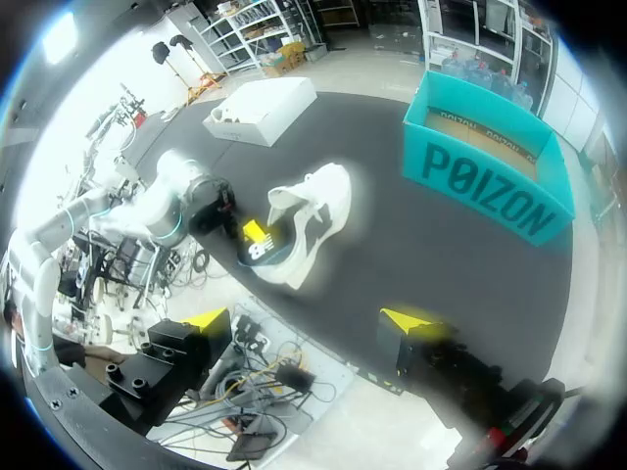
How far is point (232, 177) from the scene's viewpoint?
2.014ft

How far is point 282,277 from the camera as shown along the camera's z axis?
0.356 metres

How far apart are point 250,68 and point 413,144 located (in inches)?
190.17

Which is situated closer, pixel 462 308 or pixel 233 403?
pixel 462 308

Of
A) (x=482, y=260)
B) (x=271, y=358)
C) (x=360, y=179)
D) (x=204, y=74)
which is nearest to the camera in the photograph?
(x=482, y=260)

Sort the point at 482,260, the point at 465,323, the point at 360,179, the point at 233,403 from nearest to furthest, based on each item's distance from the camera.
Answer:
1. the point at 465,323
2. the point at 482,260
3. the point at 360,179
4. the point at 233,403

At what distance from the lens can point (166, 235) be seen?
40.0 centimetres

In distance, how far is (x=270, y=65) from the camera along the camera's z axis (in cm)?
227.6

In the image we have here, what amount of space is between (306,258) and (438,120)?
1.752 feet

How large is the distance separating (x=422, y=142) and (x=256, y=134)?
1.589 feet

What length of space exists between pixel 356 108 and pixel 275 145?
29.0cm

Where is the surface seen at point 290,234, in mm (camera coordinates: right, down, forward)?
(-29, -5, 366)

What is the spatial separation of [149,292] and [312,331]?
7.137 feet

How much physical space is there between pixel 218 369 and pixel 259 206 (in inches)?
36.26

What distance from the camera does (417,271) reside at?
1.136 feet

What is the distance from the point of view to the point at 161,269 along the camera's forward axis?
1.651 meters

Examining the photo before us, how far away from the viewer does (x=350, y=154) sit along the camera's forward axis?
495 mm

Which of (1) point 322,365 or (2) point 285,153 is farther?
(1) point 322,365

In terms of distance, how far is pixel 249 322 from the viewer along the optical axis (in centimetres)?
106.8

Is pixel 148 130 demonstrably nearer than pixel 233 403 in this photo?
No

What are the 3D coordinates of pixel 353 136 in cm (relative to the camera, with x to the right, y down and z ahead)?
(12.9, -28.0, 51.6)

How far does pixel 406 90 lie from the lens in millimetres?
1629

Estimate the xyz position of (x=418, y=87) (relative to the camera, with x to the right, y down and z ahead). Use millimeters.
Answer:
(252, -337, 322)
